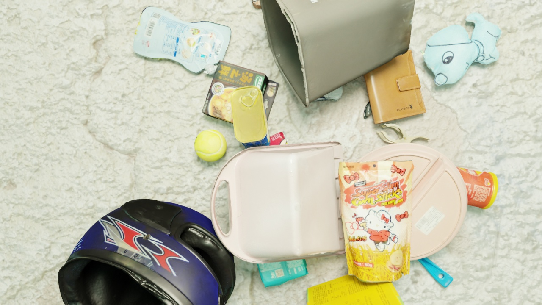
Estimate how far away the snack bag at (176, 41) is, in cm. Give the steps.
Endpoints: (135, 29), (225, 52)
Actual size ≈ 19.4 cm
Size in pixels = √((225 - 135)² + (52 - 29)²) = 93 px
Focal length ≈ 390 px
Distance = focal length × actual size / size in pixels = 390 × 19.4 / 93 = 81.4 cm
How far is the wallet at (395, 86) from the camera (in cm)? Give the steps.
Endpoints: (395, 56), (410, 116)
Actual size ≈ 12.1 cm
Size in pixels = √((410 - 395)² + (116 - 56)²) = 62 px
Distance = focal length × actual size / size in pixels = 390 × 12.1 / 62 = 76.1 cm
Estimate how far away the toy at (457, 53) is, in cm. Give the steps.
Endpoints: (427, 67), (499, 28)
Actual size ≈ 15.9 cm
Size in pixels = √((499 - 427)² + (67 - 28)²) = 82 px
Distance = focal length × actual size / size in pixels = 390 × 15.9 / 82 = 75.6 cm
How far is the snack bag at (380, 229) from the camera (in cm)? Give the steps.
Endpoints: (375, 161), (375, 282)
Actual size ≈ 21.3 cm
Size in pixels = 282 - 161 = 121 px
Distance = focal length × actual size / size in pixels = 390 × 21.3 / 121 = 68.7 cm
